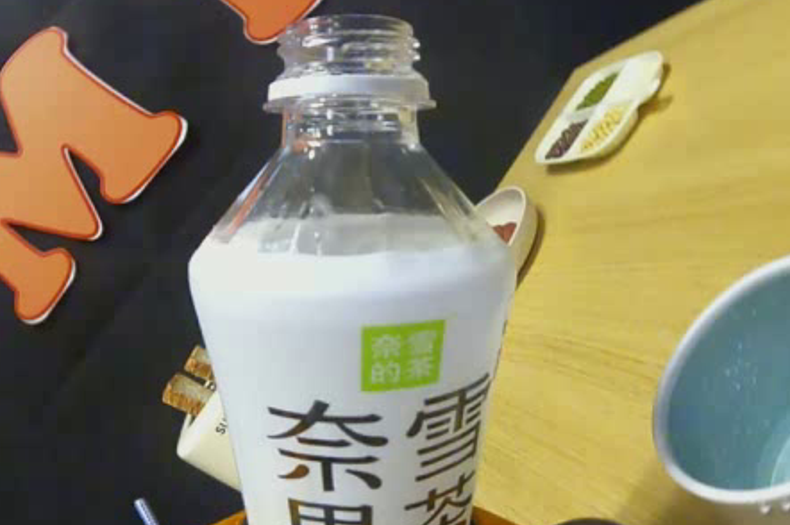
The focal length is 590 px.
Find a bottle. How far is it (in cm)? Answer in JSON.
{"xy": [358, 409], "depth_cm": 8.7}
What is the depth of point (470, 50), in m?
0.722
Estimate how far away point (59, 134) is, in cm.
60.5
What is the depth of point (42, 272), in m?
0.599
